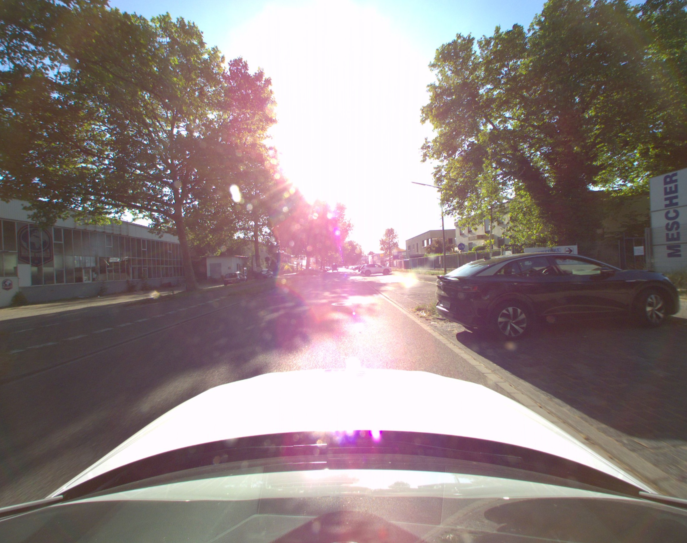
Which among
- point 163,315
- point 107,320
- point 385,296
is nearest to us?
point 107,320

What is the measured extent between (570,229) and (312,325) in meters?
22.0

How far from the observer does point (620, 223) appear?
26.1m

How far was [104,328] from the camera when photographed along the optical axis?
798 centimetres

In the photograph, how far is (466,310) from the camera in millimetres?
5340

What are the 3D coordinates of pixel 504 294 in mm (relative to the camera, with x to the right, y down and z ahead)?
(3012, 433, 5111)

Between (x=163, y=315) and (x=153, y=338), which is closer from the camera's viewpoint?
(x=153, y=338)

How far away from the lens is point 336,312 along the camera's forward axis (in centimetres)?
927

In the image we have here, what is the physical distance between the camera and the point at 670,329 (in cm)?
504

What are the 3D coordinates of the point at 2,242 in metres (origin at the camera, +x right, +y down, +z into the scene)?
(-24.80, -2.11, 19.50)

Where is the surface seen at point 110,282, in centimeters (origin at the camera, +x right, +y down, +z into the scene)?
(-2470, 109, 2861)

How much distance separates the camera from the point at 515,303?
5.22 meters

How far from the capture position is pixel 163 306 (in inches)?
484

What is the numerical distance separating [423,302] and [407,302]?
65 centimetres

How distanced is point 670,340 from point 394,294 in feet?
32.4

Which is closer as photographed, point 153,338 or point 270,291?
point 153,338

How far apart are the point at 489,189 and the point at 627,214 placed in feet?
74.2

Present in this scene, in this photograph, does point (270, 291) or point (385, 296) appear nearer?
point (385, 296)

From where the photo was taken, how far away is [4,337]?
6902 mm

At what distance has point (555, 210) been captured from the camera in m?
20.3

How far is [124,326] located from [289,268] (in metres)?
66.9

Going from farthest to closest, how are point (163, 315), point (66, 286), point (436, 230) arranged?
point (436, 230) > point (66, 286) > point (163, 315)

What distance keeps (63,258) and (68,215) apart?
924cm
